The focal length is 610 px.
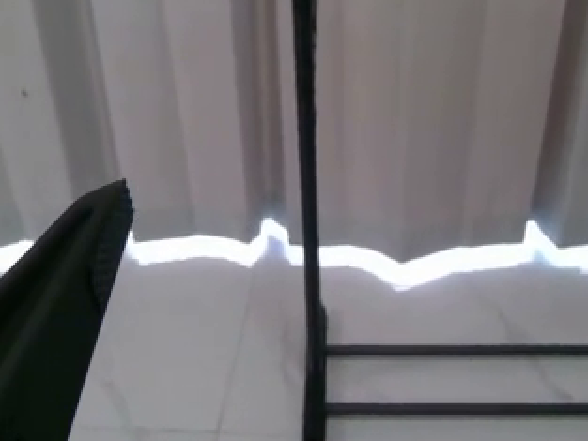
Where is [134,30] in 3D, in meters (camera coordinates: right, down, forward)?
(-0.303, -0.361, 1.170)

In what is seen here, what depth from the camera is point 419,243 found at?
1305mm

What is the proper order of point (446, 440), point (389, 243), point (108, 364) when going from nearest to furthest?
1. point (446, 440)
2. point (108, 364)
3. point (389, 243)

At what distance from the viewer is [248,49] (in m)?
1.184

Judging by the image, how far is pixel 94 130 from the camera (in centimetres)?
130.0

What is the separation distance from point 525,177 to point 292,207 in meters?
0.494

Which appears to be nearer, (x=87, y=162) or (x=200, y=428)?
(x=200, y=428)

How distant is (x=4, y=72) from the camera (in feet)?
3.963

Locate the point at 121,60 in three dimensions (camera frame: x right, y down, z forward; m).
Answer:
(-0.336, -0.312, 1.201)

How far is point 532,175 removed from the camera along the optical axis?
125.2cm

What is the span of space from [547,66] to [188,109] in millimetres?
703

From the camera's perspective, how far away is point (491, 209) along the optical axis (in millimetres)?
1296

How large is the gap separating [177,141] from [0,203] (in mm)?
420

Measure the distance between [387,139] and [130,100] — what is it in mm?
523

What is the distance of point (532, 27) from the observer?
3.638 feet

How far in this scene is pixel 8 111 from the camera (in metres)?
1.246

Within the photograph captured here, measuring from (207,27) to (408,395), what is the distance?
0.760 m

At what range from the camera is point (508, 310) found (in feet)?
3.961

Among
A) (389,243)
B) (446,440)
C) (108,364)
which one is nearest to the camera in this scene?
(446,440)

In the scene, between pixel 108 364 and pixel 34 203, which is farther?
pixel 34 203

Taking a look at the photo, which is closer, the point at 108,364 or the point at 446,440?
the point at 446,440

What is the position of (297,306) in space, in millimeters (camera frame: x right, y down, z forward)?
(9, 175, 1242)

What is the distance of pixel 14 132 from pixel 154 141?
28.4cm
